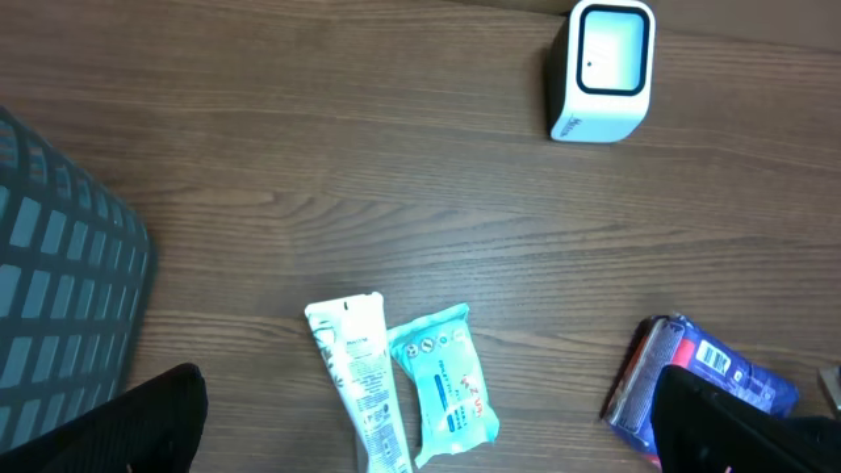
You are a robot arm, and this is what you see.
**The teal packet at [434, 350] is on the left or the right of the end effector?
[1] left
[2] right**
[2] right

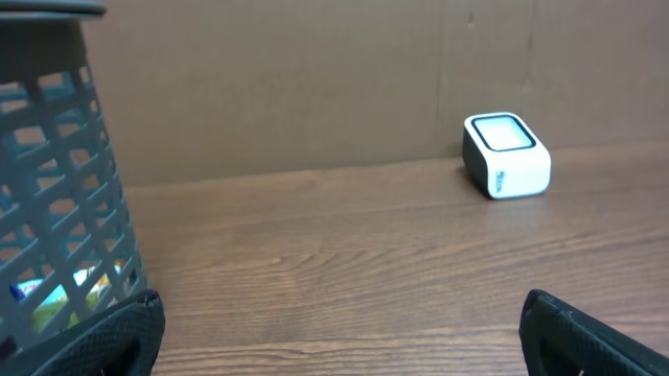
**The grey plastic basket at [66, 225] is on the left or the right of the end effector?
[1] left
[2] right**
[1] left

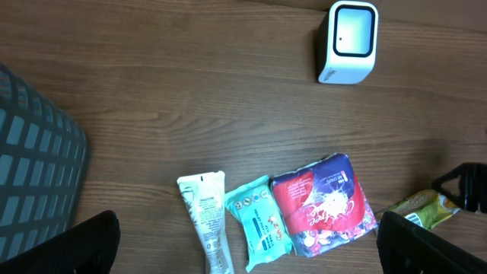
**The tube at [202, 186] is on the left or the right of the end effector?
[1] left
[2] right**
[1] left

